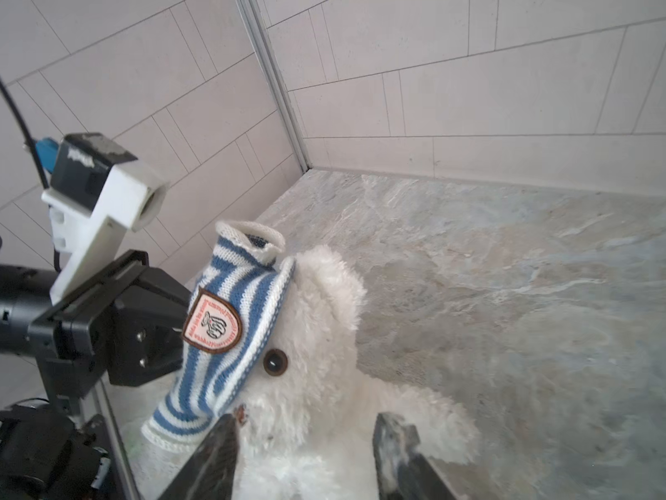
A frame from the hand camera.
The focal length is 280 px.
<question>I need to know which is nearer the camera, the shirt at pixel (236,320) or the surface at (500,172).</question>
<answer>shirt at pixel (236,320)</answer>
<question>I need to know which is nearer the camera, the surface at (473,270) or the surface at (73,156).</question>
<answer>surface at (73,156)</answer>
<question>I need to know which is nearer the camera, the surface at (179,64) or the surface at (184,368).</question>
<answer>surface at (184,368)</answer>
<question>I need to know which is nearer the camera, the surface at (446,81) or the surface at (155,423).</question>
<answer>surface at (155,423)</answer>
